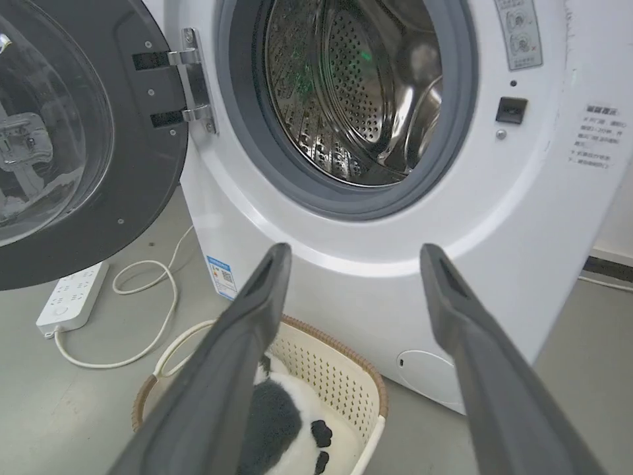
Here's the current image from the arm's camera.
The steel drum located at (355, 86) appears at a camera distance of 0.701 m.
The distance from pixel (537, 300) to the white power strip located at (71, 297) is 0.944 m.
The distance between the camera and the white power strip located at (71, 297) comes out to 0.805 m.
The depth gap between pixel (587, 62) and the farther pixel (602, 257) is 0.517 m.
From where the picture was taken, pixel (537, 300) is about 0.319 m away.
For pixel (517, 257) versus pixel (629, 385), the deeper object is pixel (629, 385).
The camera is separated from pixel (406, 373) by 0.514 m.
